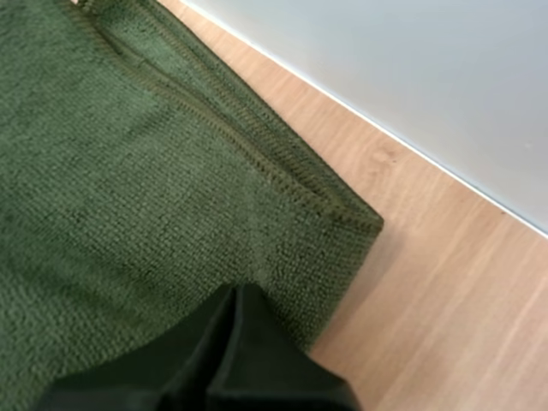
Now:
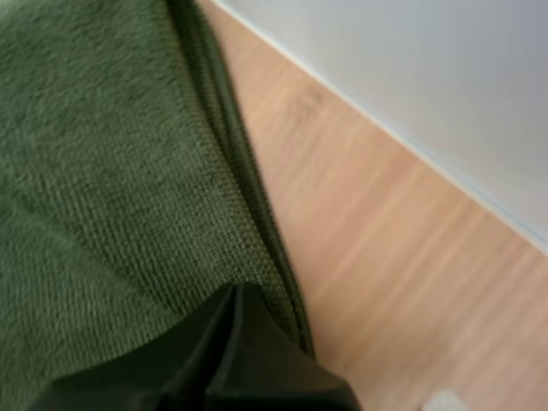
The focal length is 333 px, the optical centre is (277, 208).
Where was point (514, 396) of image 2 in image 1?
out of view
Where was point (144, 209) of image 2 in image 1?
hidden
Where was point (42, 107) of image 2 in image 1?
[122, 203]
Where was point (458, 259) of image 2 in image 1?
out of view
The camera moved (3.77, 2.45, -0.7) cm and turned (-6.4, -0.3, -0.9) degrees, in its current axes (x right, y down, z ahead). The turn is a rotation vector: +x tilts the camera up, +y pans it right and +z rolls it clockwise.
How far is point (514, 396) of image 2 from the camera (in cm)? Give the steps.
In image 1: out of view, so can't triangulate
Depth ≈ 10.8 cm
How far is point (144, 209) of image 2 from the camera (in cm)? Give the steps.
In image 1: hidden, so can't triangulate
Depth ≈ 12.3 cm
